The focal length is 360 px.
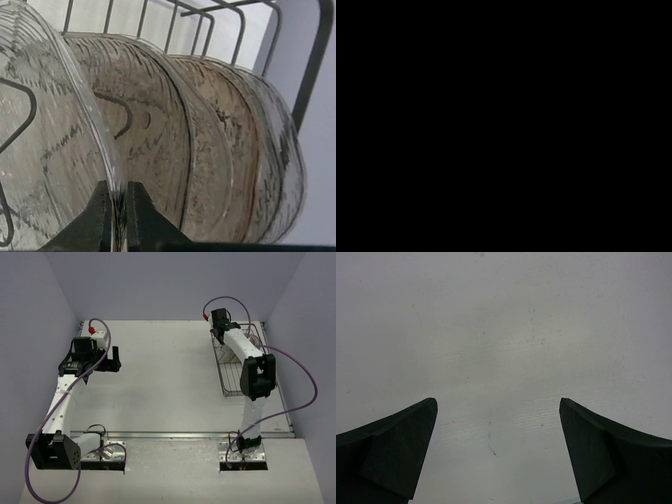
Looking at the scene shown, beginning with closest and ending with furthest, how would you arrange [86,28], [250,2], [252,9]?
[86,28], [250,2], [252,9]

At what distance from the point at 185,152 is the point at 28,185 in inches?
3.53

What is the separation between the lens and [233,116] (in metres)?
0.213

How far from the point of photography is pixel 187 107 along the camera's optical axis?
185mm

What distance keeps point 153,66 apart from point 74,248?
124 millimetres

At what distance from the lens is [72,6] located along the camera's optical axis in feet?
0.824

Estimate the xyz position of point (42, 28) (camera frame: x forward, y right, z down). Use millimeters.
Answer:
(178, -64, -49)

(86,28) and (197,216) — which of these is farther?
(86,28)

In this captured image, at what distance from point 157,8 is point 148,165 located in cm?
17.4

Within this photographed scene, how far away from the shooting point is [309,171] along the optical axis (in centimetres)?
42.1

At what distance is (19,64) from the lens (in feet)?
0.640

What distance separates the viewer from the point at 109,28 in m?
0.278

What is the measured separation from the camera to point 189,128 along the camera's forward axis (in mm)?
182

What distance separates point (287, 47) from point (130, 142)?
33.6 centimetres

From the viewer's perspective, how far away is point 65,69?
0.542ft

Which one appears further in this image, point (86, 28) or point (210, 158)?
point (86, 28)

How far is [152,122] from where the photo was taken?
0.179 m

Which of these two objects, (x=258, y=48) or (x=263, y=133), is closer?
(x=263, y=133)

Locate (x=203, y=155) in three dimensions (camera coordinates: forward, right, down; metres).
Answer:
(0.189, 0.018, 0.015)

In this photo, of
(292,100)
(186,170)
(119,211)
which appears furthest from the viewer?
(292,100)

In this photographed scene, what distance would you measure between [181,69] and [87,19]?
10.4cm

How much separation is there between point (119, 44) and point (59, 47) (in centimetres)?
3.7

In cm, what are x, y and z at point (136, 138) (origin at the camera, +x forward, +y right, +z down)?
(17.8, -1.6, 0.6)
